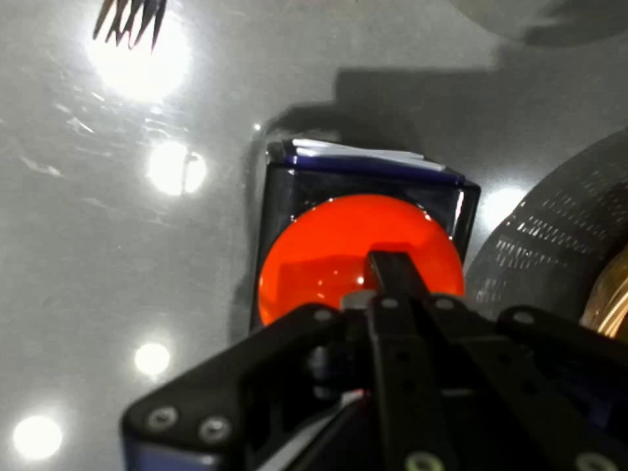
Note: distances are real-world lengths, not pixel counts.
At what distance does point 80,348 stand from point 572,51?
339mm

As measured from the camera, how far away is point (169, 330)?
0.30 metres

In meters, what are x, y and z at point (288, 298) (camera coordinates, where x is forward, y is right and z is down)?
(0.186, -0.010, 0.024)

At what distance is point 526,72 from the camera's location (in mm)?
272

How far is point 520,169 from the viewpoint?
28.9 cm

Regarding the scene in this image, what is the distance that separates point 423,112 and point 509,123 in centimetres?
5.2

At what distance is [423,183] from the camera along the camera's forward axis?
20.4 cm

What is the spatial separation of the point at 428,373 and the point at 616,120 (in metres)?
0.26

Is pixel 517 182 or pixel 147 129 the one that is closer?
pixel 147 129

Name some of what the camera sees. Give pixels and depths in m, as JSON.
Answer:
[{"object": "fork", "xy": [131, 20], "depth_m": 0.246}, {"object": "box", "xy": [442, 192], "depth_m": 0.206}, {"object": "button", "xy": [311, 243], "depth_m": 0.184}]

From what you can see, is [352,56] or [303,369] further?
[352,56]

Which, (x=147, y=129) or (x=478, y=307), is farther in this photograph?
(x=478, y=307)

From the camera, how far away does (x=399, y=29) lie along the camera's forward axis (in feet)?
0.85

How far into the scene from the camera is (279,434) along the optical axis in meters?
0.11

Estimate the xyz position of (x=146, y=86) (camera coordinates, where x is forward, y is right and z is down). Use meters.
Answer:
(0.257, -0.090, -0.080)

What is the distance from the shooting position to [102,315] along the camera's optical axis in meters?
0.29

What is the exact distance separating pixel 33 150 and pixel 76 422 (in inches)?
7.01

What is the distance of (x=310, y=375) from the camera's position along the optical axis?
0.12 meters
